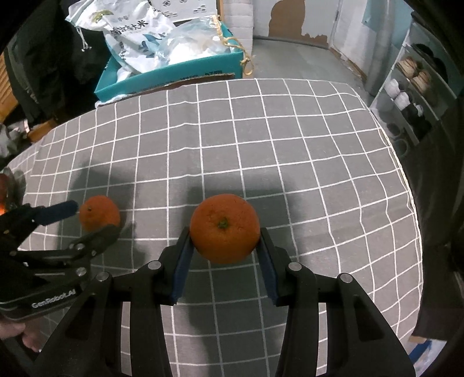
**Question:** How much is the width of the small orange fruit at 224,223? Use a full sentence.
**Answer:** The width of the small orange fruit at 224,223 is 1.5 inches.

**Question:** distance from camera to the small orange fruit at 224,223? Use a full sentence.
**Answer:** From where the picture was taken, the small orange fruit at 224,223 is about 3.6 inches away.

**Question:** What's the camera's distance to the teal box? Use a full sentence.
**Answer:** The range from the camera to the teal box is 12.3 inches.

